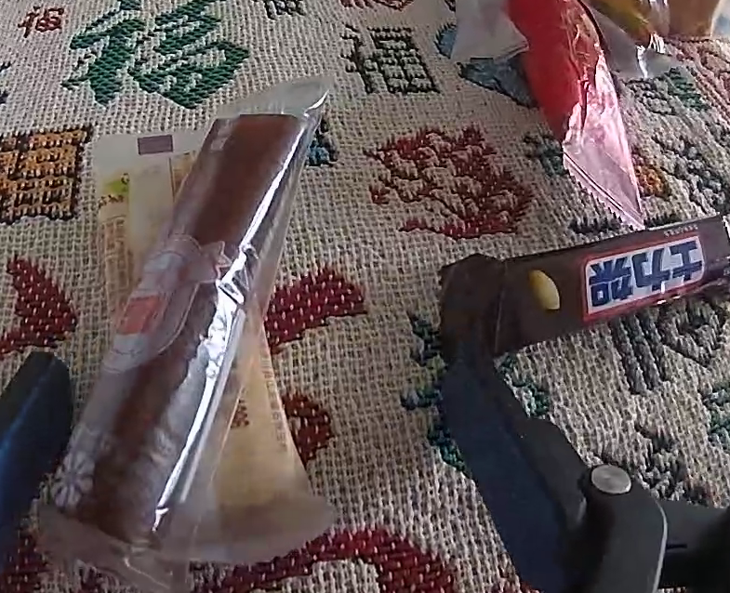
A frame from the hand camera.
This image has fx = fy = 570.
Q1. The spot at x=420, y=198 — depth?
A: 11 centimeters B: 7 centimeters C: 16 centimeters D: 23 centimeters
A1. C

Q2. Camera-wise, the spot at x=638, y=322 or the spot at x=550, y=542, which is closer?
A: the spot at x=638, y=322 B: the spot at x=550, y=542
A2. B

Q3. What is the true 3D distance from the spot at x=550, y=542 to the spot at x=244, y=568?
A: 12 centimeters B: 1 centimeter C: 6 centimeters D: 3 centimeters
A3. C

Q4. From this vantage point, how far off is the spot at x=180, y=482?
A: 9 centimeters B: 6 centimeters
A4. A

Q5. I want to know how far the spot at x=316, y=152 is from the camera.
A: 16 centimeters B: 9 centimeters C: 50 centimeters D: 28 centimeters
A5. A

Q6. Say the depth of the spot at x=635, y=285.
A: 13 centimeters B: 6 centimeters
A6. A

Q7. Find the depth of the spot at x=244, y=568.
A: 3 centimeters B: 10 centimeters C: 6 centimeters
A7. B

